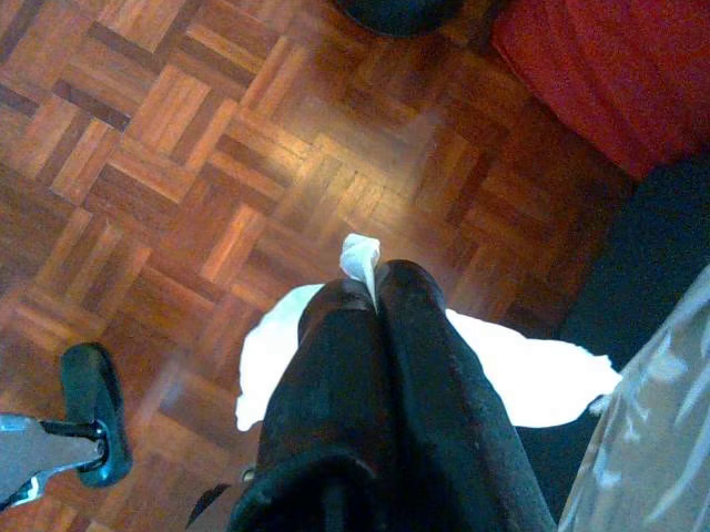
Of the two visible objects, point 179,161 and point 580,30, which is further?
point 179,161

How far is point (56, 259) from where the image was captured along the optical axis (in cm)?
65.6

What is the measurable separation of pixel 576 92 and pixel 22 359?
0.868 metres

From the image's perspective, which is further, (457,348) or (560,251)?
(560,251)

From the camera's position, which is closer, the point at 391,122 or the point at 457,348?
the point at 457,348

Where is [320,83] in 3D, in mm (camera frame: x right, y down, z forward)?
(-54, -273, 683)

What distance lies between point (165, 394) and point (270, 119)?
437 mm

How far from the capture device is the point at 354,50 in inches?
27.04

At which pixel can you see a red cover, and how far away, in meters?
(622, 67), 0.494 meters

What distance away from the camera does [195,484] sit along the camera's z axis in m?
0.652

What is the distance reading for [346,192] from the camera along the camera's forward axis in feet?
2.226

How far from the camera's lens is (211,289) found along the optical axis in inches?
26.12

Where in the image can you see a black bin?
(396,14)

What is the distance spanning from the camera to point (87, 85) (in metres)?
0.660

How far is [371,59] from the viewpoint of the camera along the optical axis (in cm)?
68.9

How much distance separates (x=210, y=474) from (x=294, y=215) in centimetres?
40.1

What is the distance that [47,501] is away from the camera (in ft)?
2.127

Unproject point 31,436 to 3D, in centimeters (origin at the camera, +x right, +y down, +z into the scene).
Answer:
(-33.5, 18.0, 46.3)

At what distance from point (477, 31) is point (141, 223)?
1.947 ft
